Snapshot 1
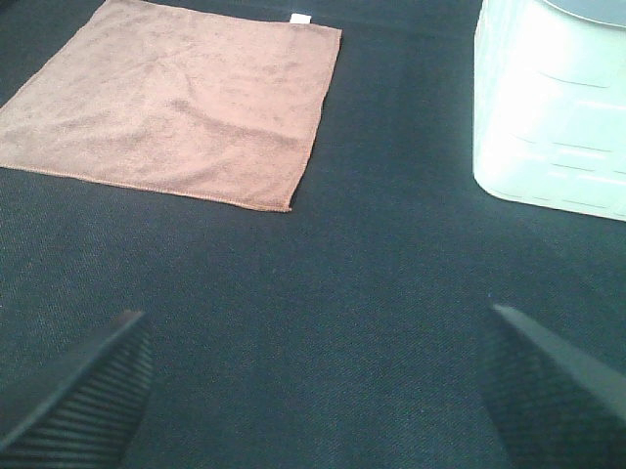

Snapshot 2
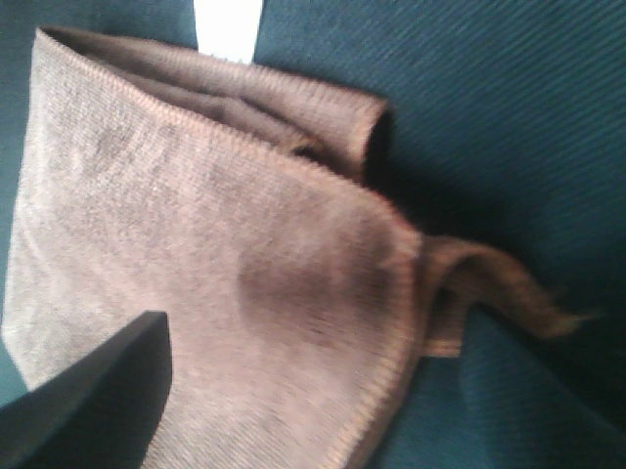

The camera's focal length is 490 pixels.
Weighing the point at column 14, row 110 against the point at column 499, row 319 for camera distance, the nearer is the point at column 499, row 319.
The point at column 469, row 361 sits eleven centimetres from the camera.
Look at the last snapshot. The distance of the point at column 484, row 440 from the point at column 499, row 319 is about three centimetres.
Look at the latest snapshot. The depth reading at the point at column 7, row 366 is thirty-two centimetres.
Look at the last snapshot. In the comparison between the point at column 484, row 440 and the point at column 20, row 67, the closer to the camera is the point at column 484, row 440.
